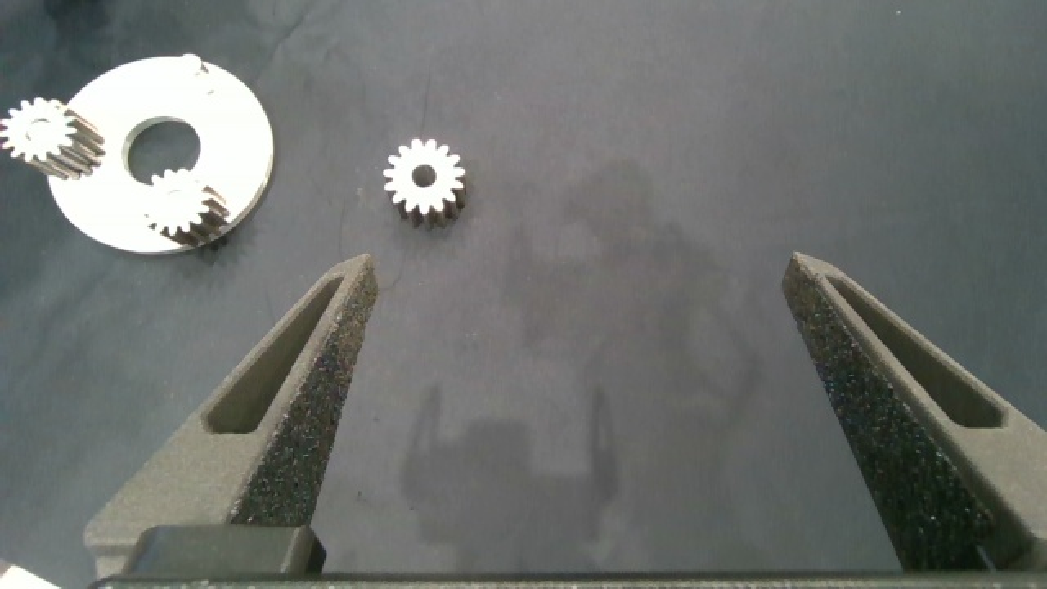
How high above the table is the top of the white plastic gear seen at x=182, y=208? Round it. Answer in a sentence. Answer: It reaches 3 cm.
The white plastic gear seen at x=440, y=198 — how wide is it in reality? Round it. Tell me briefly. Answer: Something like 5 cm.
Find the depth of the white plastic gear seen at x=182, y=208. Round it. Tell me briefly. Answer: 31 cm, roughly.
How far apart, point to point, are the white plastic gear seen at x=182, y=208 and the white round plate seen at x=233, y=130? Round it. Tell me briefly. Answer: Approximately 7 cm.
